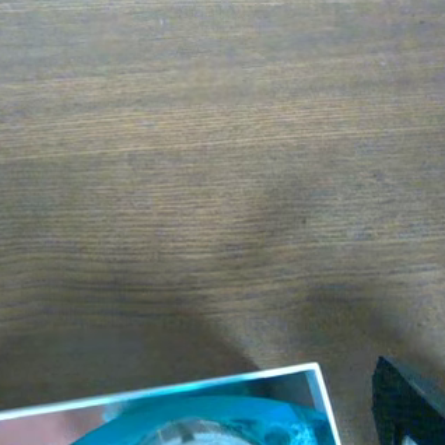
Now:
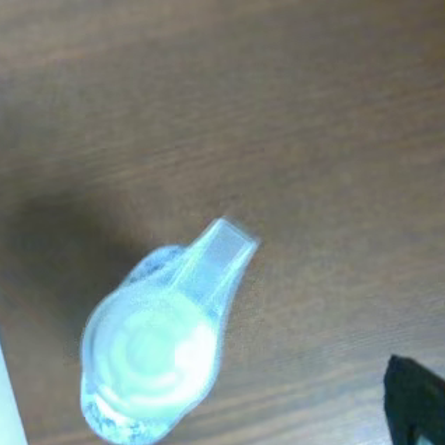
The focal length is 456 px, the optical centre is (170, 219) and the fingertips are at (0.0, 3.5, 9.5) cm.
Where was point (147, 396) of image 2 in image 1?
out of view
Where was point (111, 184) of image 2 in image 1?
[412, 284]
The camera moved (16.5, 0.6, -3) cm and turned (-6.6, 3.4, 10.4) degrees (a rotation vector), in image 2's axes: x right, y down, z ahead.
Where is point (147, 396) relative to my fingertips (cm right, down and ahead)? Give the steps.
Match in image 1: out of view, so can't triangulate
Estimated depth ~ 11.3 cm
Right of the camera = (x - centre x) * depth / focal length = (147 - 170) * 11.3 / 456 = -0.6 cm
Down from the camera = (y - centre y) * depth / focal length = (396 - 219) * 11.3 / 456 = 4.4 cm
From the fingertips = (right, down, depth) - fingertips = (-0.6, 4.4, 11.3) - (0.0, 3.5, 9.5) = (-0.6, 0.9, 1.8) cm
Between the fingers? maybe
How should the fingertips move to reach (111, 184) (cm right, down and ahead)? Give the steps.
Match in image 1: (412, 284)
Lens distortion: small
Corrected for the turn = (412, 284) rotated by (6.6, -3.4, -10.4) degrees = (380, 189)
Disparity in x = 380 - 111 = 269 px
Pixels from centre = 380 - 170 = 210 px
Depth = (focal length * move right - pixels from centre * move ahead) / disparity = (456 * 16.5 - 210 * (-3)) / 269 = (7524 - (-630)) / 269 = 8154 / 269 = 30.3 cm
Right of the camera = (x - centre x) * depth / focal length = (111 - 170) * 30.3 / 456 = -3.9 cm
Down from the camera = (y - centre y) * depth / focal length = (184 - 219) * 30.3 / 456 = -2.3 cm
From the fingertips = (right, down, depth) - fingertips = (-3.9, -2.3, 30.3) - (0.0, 3.5, 9.5) = (-3.9, -5.8, 20.8) cm
Between the fingers? no
